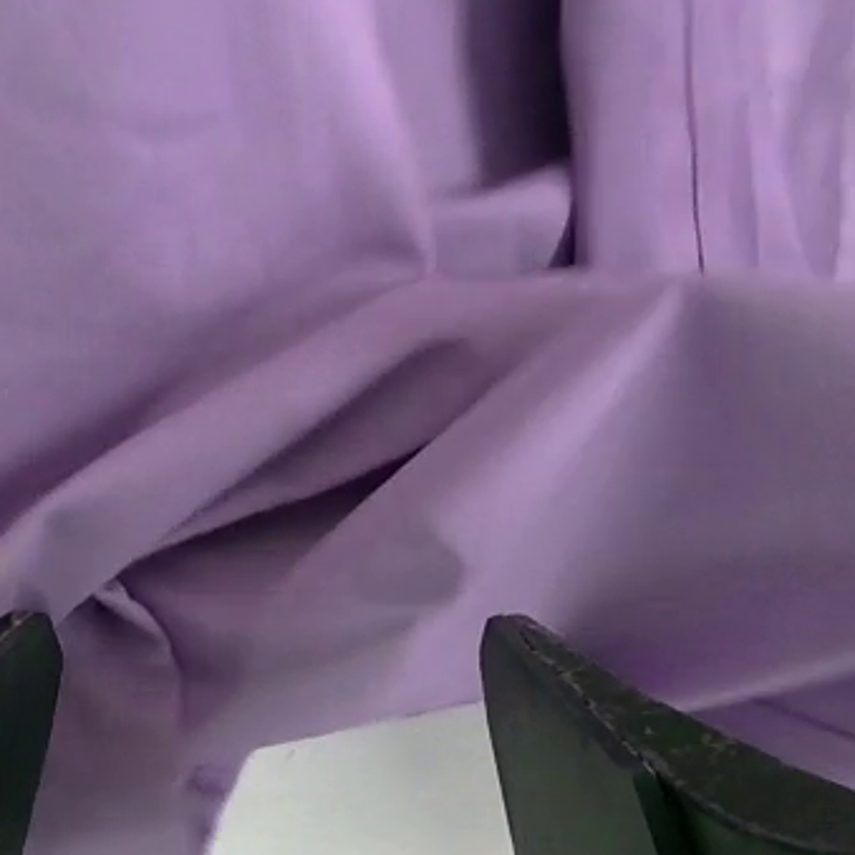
TCP lateral offset to the crumpled trousers at (321, 361) - 1 cm to the right
